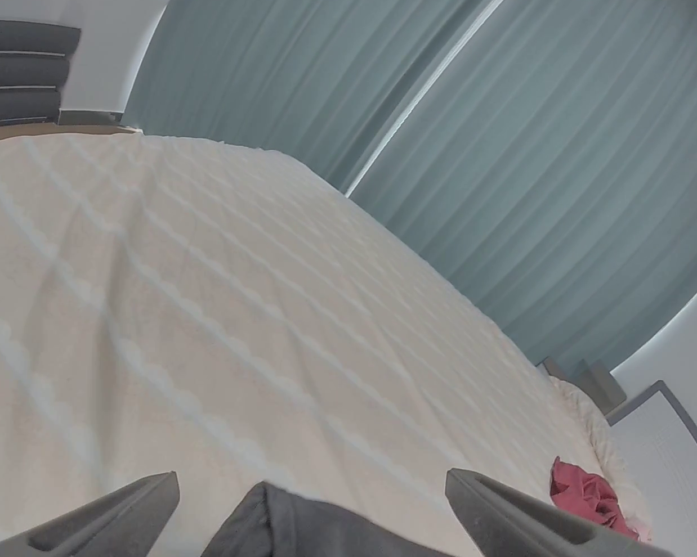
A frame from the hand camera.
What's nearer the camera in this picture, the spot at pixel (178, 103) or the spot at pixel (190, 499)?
the spot at pixel (190, 499)
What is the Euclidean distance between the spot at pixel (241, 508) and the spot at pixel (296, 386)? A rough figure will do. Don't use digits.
one hundred twenty-five millimetres
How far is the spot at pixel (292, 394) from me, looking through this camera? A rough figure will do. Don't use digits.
two hundred forty millimetres
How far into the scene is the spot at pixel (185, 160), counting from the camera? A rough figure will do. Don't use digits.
five hundred five millimetres
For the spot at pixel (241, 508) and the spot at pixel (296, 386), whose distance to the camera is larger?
the spot at pixel (296, 386)
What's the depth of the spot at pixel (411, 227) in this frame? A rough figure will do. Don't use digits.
one thousand four hundred forty-four millimetres
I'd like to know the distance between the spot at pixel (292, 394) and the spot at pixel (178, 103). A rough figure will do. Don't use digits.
one thousand nine hundred forty-eight millimetres
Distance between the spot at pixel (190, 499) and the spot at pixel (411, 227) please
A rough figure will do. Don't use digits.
one thousand four hundred thirty-one millimetres
